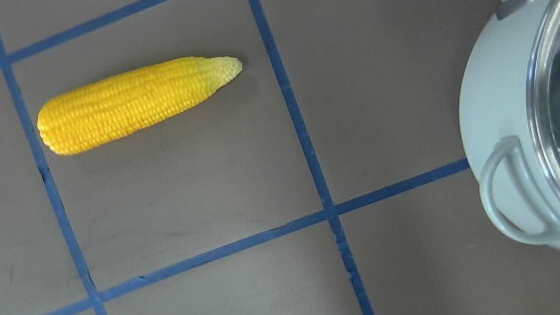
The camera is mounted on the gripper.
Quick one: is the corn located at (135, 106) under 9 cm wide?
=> yes
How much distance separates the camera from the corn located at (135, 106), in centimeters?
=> around 39 cm
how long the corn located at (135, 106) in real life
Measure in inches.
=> around 7 in
